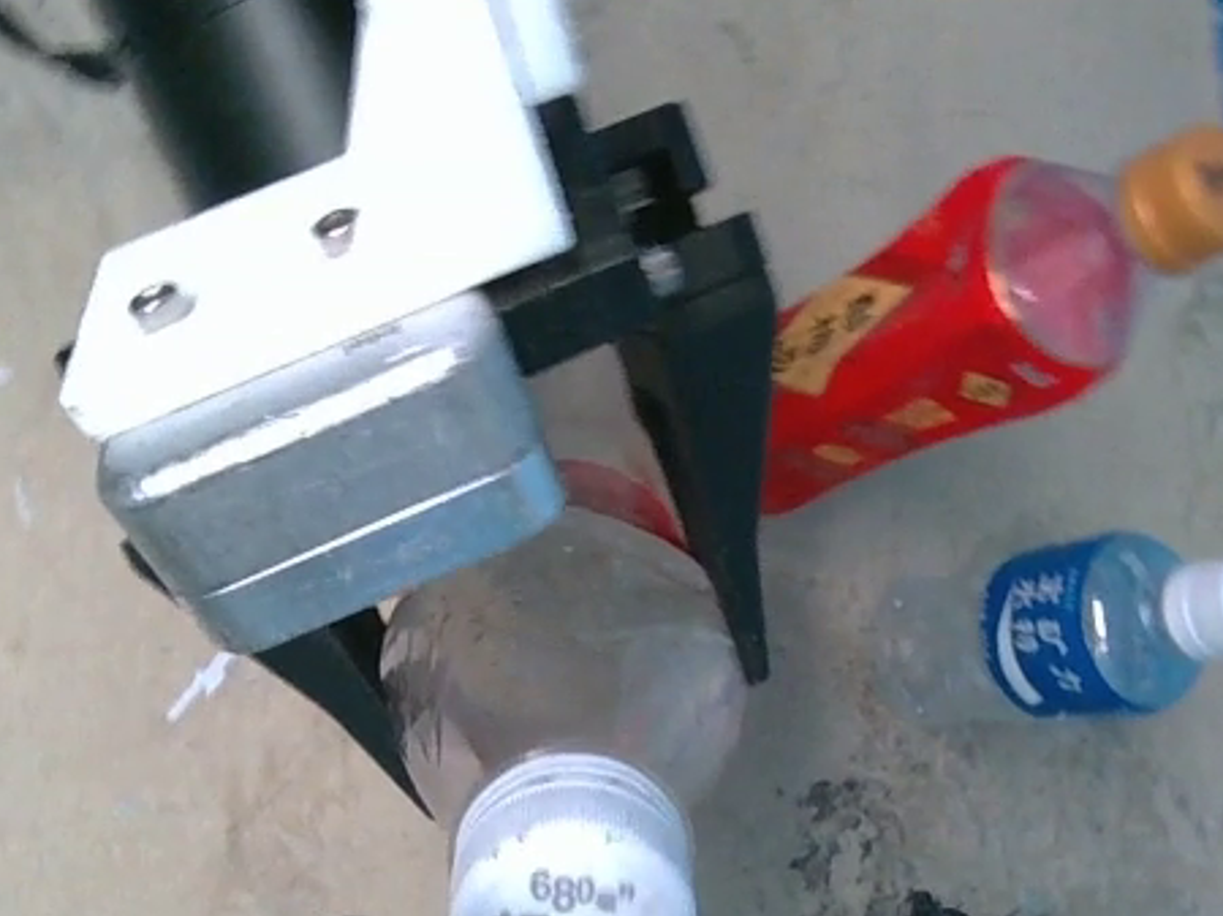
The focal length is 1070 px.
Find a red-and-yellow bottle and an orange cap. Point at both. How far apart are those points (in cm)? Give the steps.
Red-and-yellow bottle: at (917, 341), depth ≈ 29.8 cm
Orange cap: at (1189, 199), depth ≈ 23.9 cm
Gap across the image ≈ 4.9 cm
Depth gap = 29.8 - 23.9 = 5.9 cm
Straight-line distance = √(gap across the image² + depth gap²) = √(4.9² + 5.9²) = 7.7 cm
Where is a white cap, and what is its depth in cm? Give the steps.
Location: (569, 898)
Opposite edges: (452, 895), (694, 895)
Apparent size = 694 - 452 = 242 px
True size ≈ 2.8 cm
Depth = focal length · true size / apparent size = 1070 · 2.8 / 242 = 12.4 cm
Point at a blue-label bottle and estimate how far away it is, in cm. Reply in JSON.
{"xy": [1088, 623], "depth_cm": 34.7}
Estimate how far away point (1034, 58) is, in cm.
54.8
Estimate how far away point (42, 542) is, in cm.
32.2
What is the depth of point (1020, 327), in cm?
27.3
